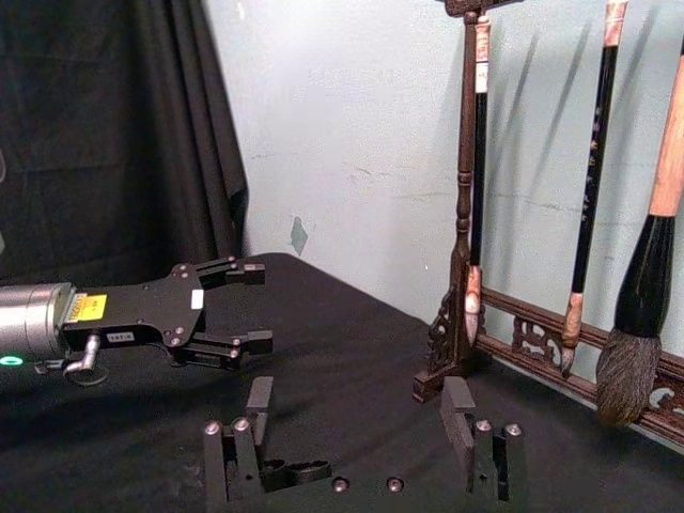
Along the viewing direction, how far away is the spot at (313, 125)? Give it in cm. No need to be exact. 64 cm.
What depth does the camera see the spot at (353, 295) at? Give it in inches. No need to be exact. 24 in.
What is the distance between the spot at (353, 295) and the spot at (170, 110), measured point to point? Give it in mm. 547 mm.
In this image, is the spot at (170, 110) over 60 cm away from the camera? Yes.
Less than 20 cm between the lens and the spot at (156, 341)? No.
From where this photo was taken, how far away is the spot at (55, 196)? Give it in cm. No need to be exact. 75 cm.
